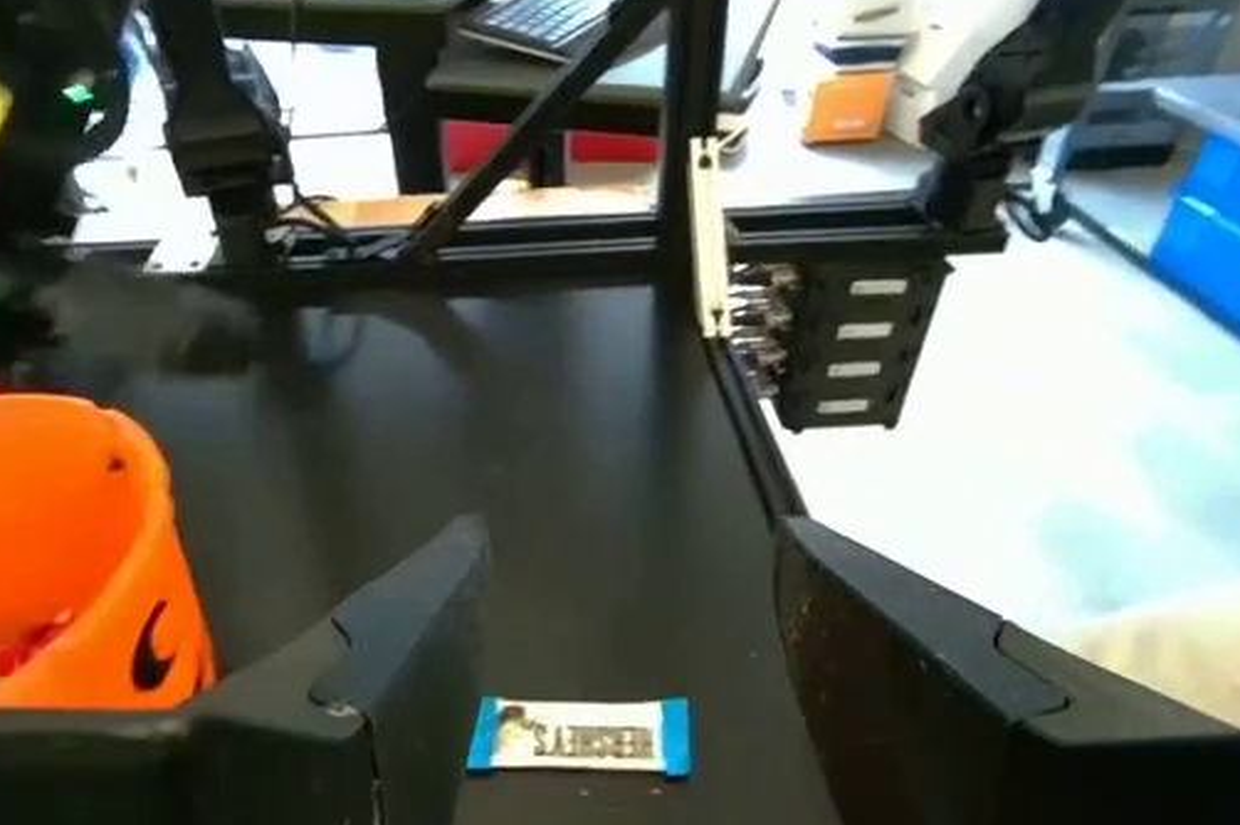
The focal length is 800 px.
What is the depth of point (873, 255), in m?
0.671
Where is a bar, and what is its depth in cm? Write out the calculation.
Position in the image: (579, 737)
Endpoints: (579, 702), (579, 769)
Apparent size = 769 - 702 = 67 px
Real size ~ 2.8 cm
Depth = focal length * real size / apparent size = 800 * 2.8 / 67 = 33.4 cm
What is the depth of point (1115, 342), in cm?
201.2
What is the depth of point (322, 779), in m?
0.053
